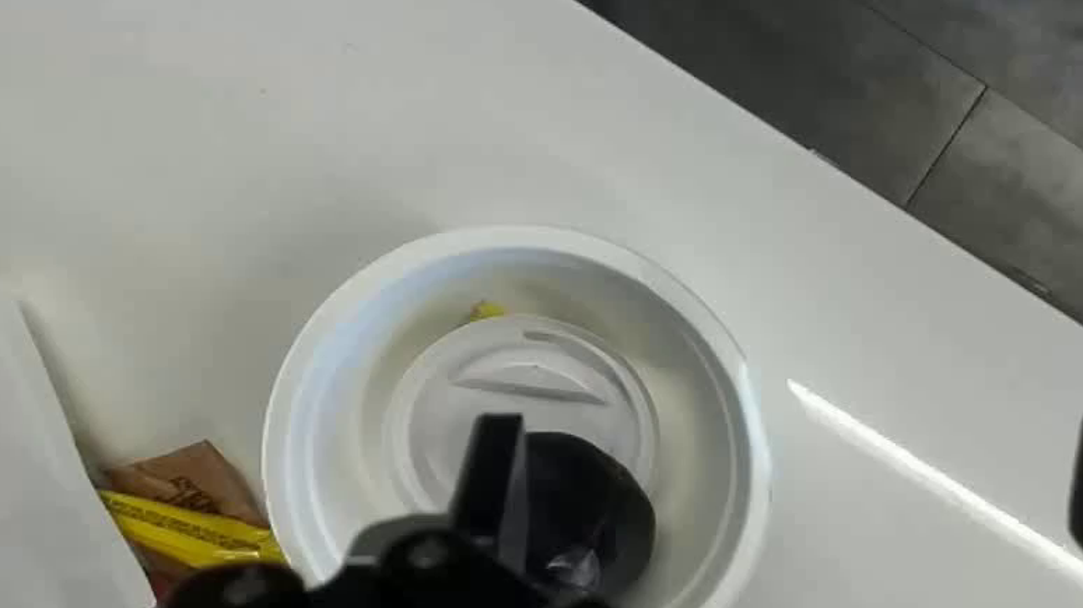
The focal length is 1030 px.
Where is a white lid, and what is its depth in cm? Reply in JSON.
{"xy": [526, 365], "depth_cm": 34.3}
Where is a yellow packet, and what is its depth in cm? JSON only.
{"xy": [203, 540], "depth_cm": 35.0}
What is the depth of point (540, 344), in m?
0.344
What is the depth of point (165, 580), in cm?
35.6
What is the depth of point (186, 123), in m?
0.341
